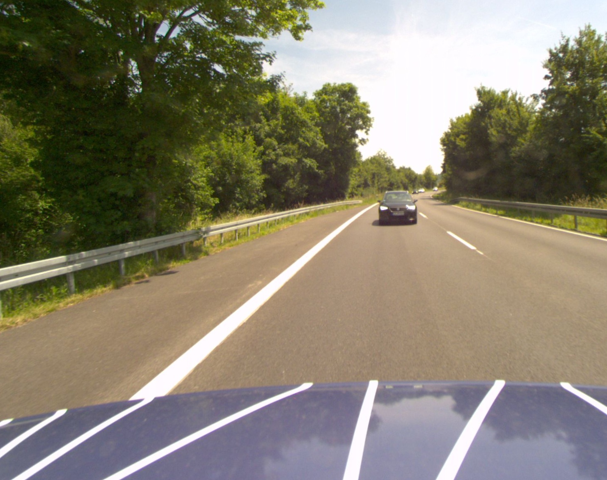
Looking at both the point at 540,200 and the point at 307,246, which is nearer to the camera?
the point at 307,246

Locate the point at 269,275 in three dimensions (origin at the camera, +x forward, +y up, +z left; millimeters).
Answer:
(8104, -704, 602)

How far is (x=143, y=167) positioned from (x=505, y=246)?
10.6 meters

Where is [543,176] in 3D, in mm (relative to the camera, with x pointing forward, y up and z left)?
(22061, 4102, -15986)

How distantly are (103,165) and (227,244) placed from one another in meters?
4.75

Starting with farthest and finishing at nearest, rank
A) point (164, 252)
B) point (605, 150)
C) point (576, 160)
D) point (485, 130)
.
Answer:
point (485, 130) → point (576, 160) → point (605, 150) → point (164, 252)

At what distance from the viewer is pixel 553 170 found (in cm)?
2215

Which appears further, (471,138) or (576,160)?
(471,138)

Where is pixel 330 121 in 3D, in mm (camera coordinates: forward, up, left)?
(41567, 13469, -3319)

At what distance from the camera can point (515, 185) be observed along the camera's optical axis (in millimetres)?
28078

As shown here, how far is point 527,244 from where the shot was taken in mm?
10229

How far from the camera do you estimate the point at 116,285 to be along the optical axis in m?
8.83

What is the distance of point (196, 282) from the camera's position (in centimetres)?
843

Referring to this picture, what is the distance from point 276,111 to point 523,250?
31.2m

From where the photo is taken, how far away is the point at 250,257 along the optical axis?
11150 mm

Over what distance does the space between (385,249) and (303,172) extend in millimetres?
29669

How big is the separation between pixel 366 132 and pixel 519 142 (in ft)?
71.8

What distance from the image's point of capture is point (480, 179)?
44.6 metres

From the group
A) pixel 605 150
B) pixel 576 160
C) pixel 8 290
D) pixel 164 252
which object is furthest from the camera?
pixel 576 160

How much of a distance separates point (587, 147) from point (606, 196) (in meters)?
2.80

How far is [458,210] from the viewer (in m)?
28.3

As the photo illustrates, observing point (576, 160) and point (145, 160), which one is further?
point (576, 160)

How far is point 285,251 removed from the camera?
11.6 m
